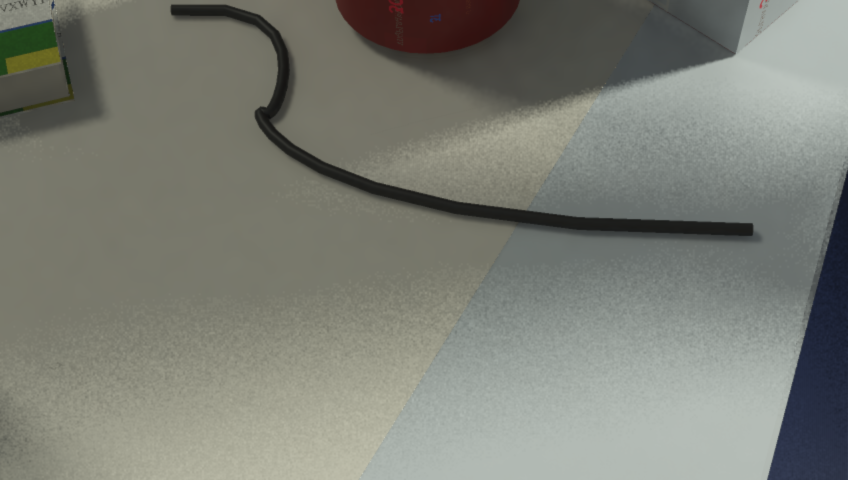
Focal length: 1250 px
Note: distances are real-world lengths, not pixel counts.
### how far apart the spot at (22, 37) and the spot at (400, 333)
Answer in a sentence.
My estimate is 0.183 meters.

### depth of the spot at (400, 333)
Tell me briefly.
0.406 meters, roughly.

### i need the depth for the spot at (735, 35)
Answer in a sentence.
The spot at (735, 35) sits about 0.468 meters away.

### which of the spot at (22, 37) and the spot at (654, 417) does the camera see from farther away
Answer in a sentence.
The spot at (22, 37) is the more distant one.

